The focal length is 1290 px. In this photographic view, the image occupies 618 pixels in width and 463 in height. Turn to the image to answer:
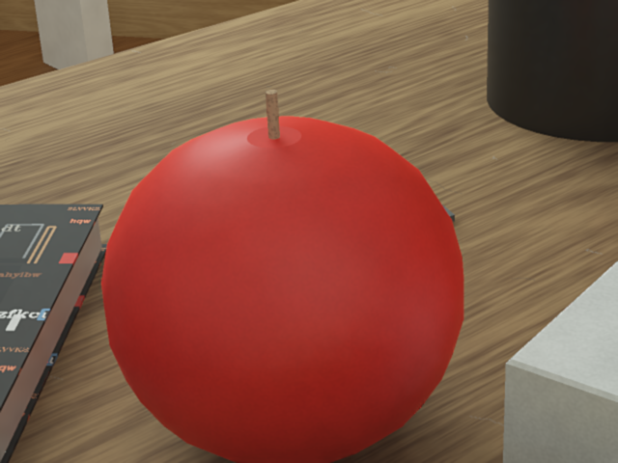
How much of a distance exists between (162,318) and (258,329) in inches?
0.82

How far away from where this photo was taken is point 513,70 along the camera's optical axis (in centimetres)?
45.2

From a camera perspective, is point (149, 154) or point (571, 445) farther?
point (149, 154)

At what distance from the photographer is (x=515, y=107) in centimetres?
45.7

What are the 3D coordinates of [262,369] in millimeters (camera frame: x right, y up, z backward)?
(-9, -27, -252)

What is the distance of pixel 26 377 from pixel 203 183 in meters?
0.085

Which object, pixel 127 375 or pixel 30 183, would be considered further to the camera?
pixel 30 183

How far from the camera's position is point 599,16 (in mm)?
424

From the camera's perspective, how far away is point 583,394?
231 millimetres

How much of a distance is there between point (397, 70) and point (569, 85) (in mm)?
94

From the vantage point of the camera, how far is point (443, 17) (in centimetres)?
57.0

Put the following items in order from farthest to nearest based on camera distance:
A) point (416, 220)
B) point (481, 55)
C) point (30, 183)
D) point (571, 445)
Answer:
point (481, 55) > point (30, 183) > point (416, 220) > point (571, 445)

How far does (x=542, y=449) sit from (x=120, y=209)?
20.6 cm

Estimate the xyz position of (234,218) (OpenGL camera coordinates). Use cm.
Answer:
(-1.5, 0.3, -25.4)

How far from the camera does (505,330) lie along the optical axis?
1.113 ft

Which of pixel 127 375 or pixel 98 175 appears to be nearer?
pixel 127 375

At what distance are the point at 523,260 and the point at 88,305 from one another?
0.125m

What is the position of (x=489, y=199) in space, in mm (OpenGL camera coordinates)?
(57, 10, -408)

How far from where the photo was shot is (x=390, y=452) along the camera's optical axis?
29.5 cm

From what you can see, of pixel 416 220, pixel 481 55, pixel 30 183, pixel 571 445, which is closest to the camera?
pixel 571 445

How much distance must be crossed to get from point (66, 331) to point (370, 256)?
0.403ft

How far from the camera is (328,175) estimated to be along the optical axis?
26.1cm

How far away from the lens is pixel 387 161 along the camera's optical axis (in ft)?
0.895
